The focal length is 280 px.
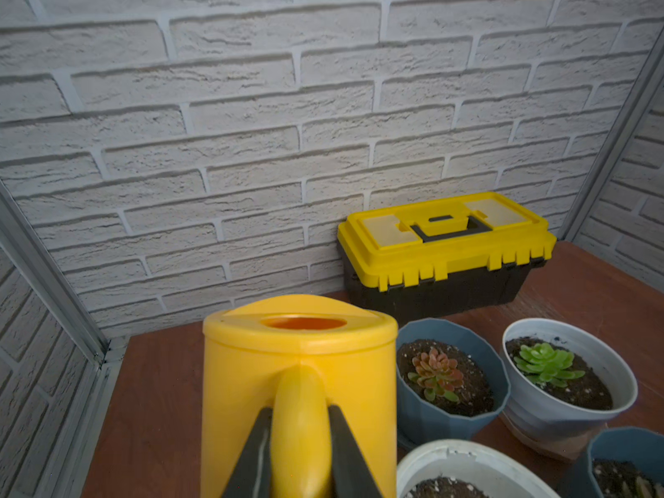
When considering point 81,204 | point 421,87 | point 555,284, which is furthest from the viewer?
point 555,284

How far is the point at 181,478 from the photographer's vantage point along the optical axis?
0.362 meters

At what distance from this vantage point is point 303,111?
48.7 centimetres

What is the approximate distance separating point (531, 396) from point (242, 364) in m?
0.416

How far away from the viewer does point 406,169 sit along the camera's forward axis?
0.606 metres

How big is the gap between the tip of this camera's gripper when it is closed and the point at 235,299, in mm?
573

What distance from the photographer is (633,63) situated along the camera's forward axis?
2.181 ft

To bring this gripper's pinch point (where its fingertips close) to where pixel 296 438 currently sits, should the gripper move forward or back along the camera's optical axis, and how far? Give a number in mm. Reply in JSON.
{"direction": "back", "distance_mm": 36}

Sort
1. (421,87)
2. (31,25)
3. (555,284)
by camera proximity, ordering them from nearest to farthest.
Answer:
(31,25)
(421,87)
(555,284)

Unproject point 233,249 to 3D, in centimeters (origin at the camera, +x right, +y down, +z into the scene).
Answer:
(-20.8, 0.2, 56.0)

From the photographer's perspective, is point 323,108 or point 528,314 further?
point 528,314

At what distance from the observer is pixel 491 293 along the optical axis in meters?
0.591

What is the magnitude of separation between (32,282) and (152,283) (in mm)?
180

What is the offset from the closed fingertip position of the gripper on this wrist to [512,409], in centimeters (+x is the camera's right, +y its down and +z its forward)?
(25.0, 14.9, 30.8)

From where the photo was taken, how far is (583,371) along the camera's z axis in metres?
0.412

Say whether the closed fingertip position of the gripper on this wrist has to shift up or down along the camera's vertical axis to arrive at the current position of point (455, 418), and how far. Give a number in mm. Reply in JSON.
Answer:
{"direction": "down", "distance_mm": 122}

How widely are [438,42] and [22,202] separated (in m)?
0.705

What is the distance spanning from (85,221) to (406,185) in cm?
61.1

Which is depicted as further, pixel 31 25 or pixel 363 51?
pixel 363 51

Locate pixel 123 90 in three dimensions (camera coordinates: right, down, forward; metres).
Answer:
(-0.301, -0.213, 0.375)

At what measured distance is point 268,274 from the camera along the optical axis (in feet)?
2.031

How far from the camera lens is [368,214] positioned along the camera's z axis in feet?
1.920

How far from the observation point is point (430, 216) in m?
0.578

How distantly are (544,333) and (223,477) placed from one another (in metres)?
0.504

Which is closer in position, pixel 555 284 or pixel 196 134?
pixel 196 134

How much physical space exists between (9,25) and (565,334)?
2.680ft

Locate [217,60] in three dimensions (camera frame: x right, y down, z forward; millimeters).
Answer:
(-171, -261, 403)
